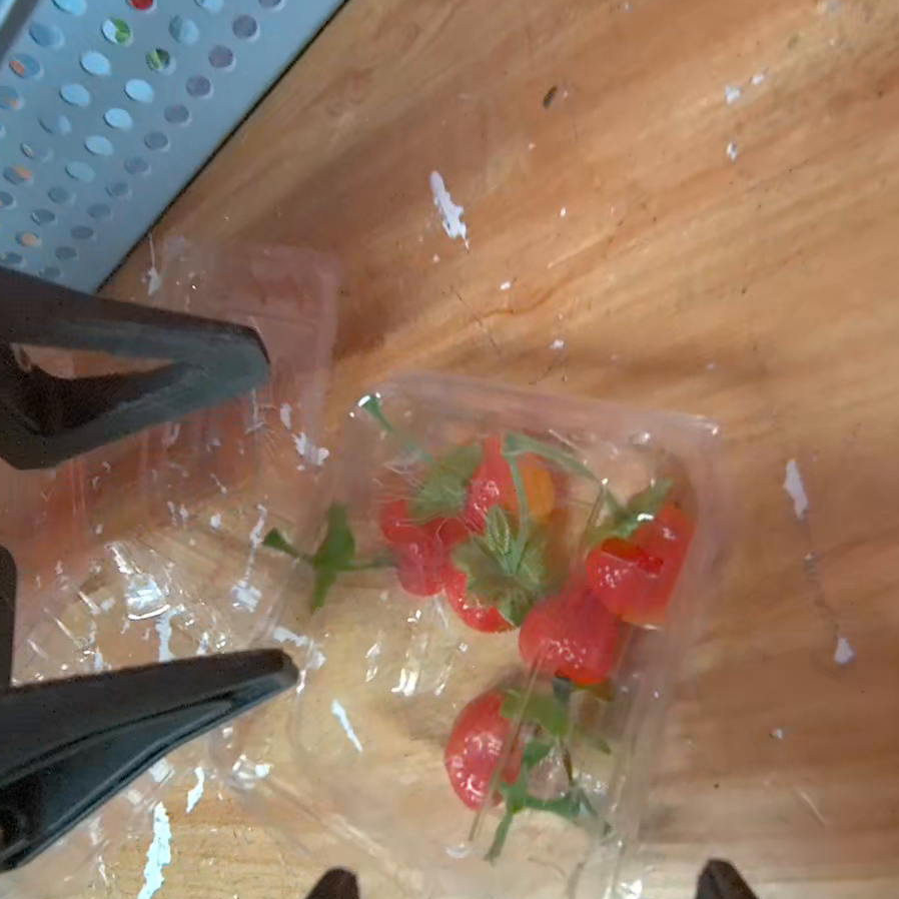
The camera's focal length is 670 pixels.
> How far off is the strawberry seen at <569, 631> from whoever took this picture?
roughly 15.8 cm
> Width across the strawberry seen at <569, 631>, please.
roughly 2.3 cm
